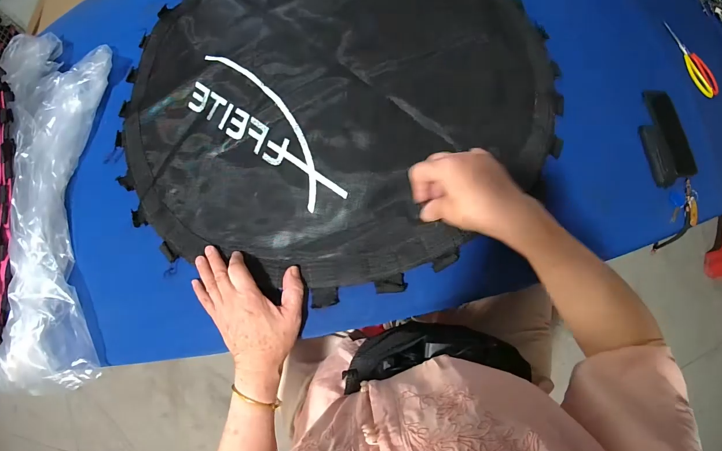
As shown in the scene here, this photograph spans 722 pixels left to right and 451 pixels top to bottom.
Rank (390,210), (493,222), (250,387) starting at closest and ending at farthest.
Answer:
(493,222) < (250,387) < (390,210)

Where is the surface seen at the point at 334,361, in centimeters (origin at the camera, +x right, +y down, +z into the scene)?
(-4.2, 21.2, 52.6)

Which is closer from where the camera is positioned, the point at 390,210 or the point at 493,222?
the point at 493,222

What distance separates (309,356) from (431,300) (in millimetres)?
251

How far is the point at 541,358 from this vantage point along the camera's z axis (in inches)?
20.68

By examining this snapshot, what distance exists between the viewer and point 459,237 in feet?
1.405

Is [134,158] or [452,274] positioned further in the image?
[134,158]

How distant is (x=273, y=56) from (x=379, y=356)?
48.3cm

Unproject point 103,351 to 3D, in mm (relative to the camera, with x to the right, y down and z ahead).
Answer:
(-411, 194, 433)

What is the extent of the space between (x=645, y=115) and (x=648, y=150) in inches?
3.10

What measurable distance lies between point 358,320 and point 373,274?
5.9 cm

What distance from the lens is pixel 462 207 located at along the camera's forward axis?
13.95 inches

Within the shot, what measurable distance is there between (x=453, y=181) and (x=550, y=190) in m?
0.187

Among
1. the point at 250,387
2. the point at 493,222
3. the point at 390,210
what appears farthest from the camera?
the point at 390,210

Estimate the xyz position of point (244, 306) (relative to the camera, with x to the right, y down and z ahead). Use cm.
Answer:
(-13.5, 9.3, 39.3)

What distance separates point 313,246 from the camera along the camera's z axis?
447 mm

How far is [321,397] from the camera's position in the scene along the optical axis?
47.9cm

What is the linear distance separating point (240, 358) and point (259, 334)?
4.4cm

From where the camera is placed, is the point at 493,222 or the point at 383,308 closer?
the point at 493,222

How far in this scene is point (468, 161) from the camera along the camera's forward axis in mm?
358

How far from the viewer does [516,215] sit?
326 mm

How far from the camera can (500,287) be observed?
0.419m

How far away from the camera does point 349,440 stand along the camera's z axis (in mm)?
259
